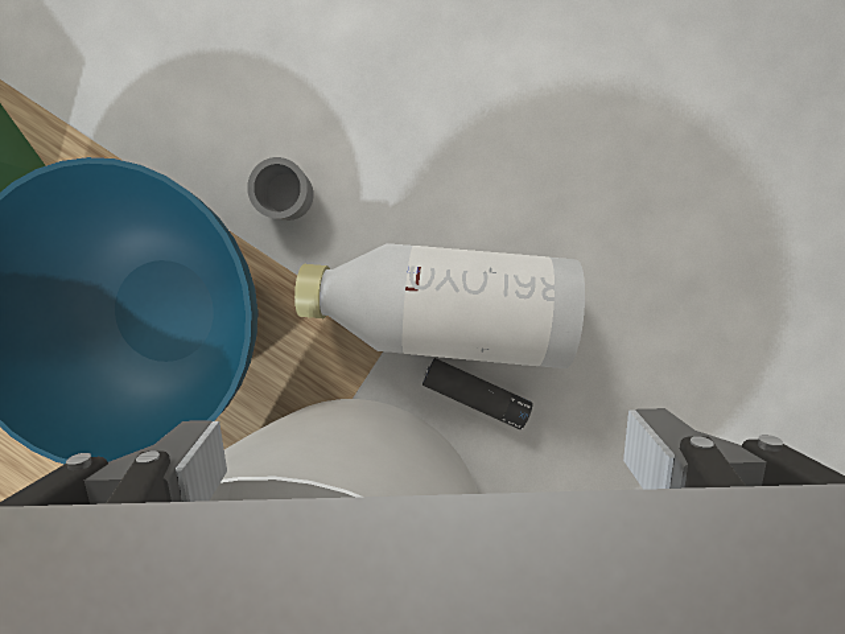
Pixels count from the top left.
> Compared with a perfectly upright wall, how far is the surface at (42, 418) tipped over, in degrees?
~19 degrees.
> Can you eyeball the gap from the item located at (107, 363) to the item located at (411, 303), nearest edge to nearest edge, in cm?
~2.0 cm.
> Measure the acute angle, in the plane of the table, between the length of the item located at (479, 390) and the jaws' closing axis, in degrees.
~26 degrees.
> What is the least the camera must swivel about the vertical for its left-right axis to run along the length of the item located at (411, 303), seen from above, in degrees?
~5 degrees.
